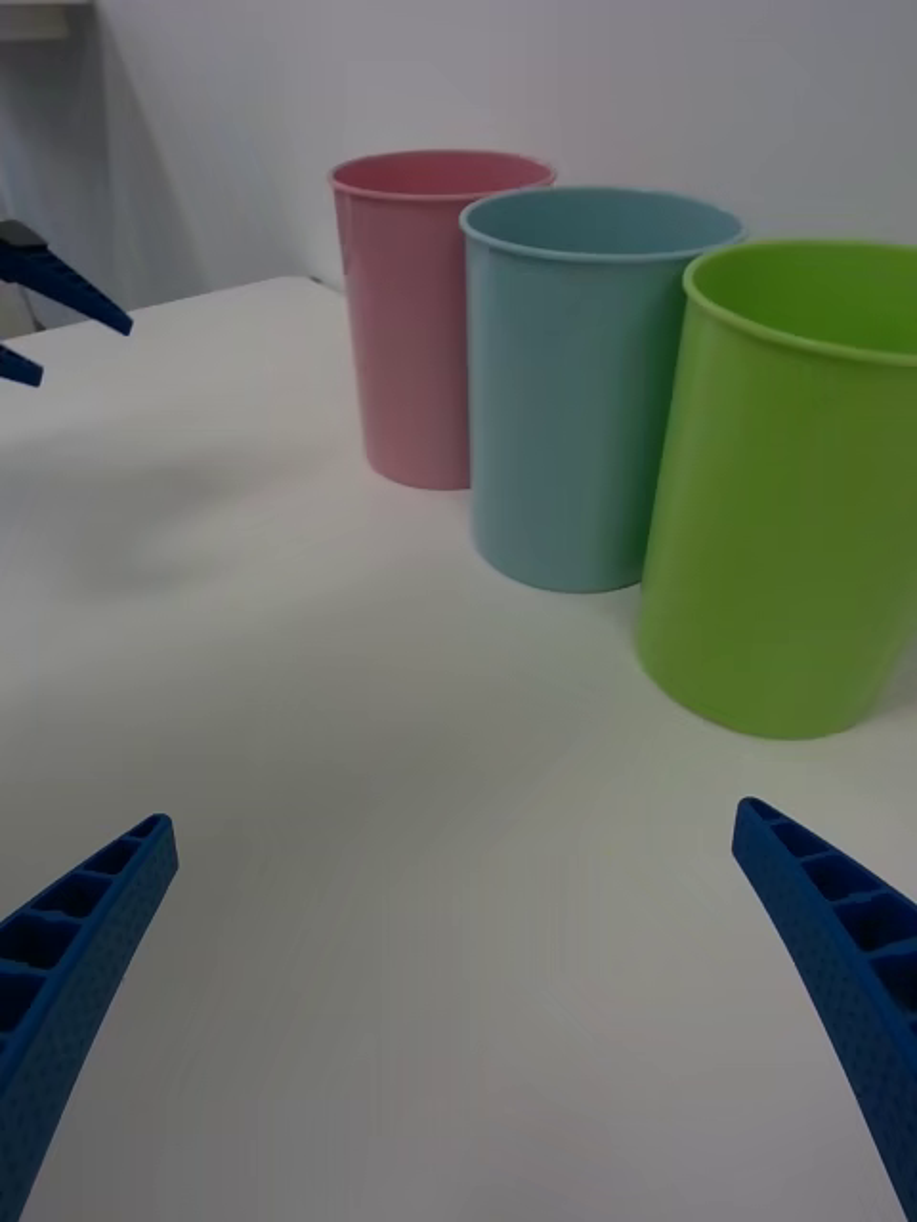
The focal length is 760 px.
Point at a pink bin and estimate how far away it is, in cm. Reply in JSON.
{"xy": [419, 327], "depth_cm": 52.8}
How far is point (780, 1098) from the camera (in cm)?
28.4
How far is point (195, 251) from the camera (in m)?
1.345
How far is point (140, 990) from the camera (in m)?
0.318
